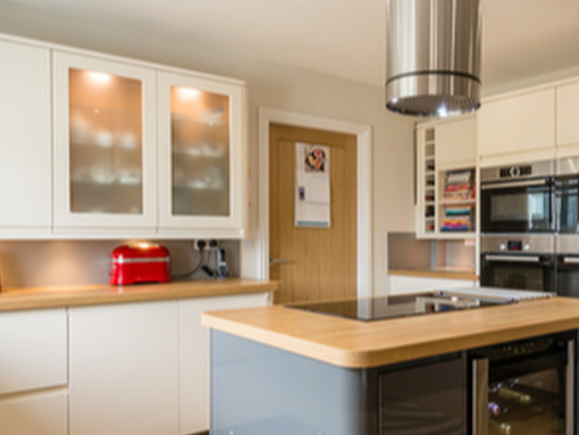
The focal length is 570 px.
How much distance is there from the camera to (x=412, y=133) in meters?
4.66

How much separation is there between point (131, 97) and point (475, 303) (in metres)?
2.11

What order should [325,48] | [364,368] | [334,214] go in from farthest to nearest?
1. [334,214]
2. [325,48]
3. [364,368]

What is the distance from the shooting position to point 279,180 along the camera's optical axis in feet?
13.4

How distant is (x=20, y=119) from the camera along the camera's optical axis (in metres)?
2.90

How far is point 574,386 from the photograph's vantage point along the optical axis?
172 cm

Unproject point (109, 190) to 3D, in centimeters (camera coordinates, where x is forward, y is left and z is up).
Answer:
(312, 88, 13)

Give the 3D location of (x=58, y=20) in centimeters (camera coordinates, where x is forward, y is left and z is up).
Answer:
(330, 117, 103)

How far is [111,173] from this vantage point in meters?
3.13

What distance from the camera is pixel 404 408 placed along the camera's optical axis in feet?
4.39

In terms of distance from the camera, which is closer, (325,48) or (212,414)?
(212,414)

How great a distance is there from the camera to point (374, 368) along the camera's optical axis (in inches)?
51.1

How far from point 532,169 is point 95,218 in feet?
8.05

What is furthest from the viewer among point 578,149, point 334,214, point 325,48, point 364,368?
point 334,214

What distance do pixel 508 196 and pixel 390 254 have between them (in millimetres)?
1325

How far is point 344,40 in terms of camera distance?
3.47 metres

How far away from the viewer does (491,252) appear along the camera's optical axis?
353 centimetres

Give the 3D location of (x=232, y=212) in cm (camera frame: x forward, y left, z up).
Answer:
(344, 31, 3)

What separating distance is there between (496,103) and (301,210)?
5.16 feet

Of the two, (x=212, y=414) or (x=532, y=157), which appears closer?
(x=212, y=414)

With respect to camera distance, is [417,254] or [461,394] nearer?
[461,394]

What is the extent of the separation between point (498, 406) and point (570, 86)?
2248 millimetres

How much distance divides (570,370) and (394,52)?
1227mm
